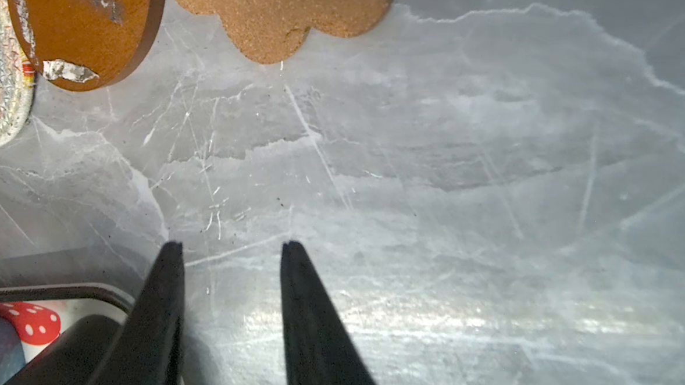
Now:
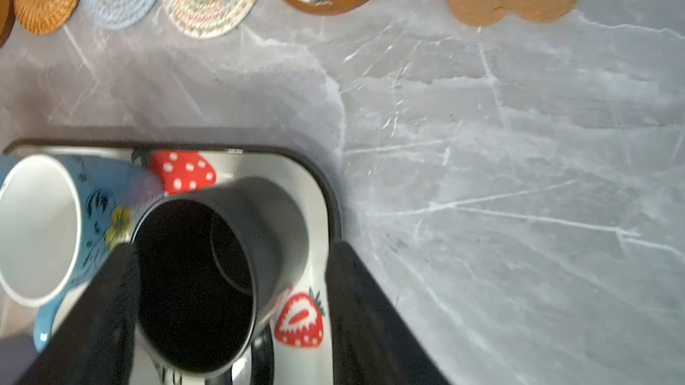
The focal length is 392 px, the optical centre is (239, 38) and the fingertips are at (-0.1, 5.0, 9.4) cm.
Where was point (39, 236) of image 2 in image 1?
out of view
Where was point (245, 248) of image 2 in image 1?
out of view
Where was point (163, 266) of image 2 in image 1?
out of view
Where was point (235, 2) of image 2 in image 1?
[11, 92]
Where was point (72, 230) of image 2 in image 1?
out of view
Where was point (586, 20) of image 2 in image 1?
[416, 17]
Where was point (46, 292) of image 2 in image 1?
out of view
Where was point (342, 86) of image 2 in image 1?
[150, 179]
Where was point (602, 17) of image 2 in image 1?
[437, 7]
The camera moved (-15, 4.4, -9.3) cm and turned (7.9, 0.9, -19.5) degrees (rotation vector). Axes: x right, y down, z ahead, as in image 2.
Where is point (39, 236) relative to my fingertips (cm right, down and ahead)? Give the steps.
In image 1: out of view, so can't triangulate
Depth by eye ≈ 27.7 cm
Right of the camera ≈ -14.1 cm
Down from the camera ≈ 13.1 cm
From the fingertips = (right, down, depth) - fingertips = (-14.1, 13.1, 27.7) - (-0.1, 5.0, 9.4) = (-14.0, 8.1, 18.3) cm
Would closing now pinch that exact spot? no
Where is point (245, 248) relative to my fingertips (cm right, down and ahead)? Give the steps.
In image 1: out of view, so can't triangulate
Depth by eye ≈ 19.4 cm
Right of the camera ≈ 0.3 cm
Down from the camera ≈ 9.7 cm
From the fingertips = (right, down, depth) - fingertips = (0.3, 9.7, 19.4) - (-0.1, 5.0, 9.4) = (0.4, 4.7, 10.0) cm
Would closing now pinch that exact spot? no
